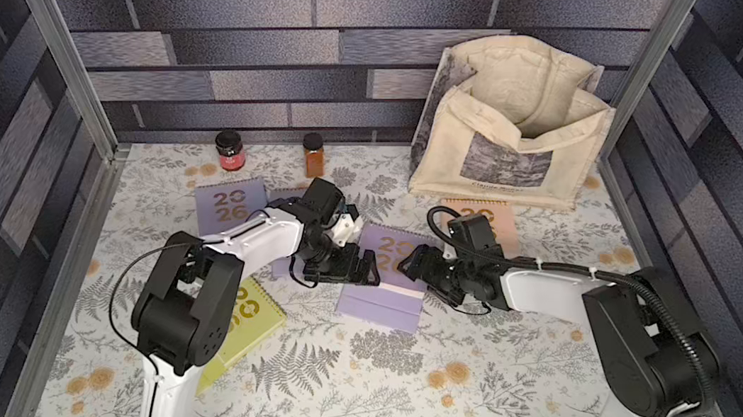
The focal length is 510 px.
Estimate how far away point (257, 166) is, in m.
1.198
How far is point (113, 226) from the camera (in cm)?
109.1
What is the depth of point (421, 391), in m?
0.871
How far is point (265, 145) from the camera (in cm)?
124.6
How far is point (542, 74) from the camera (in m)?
1.036
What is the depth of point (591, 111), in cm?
92.4
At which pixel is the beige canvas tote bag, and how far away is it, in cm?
(522, 120), 112.2 cm
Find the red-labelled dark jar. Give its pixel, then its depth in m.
(230, 151), 1.130 m
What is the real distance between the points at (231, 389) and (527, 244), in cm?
64.8
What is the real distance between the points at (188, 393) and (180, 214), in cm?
55.3
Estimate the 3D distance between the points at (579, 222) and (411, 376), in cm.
51.1
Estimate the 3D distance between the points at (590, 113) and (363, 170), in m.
0.483
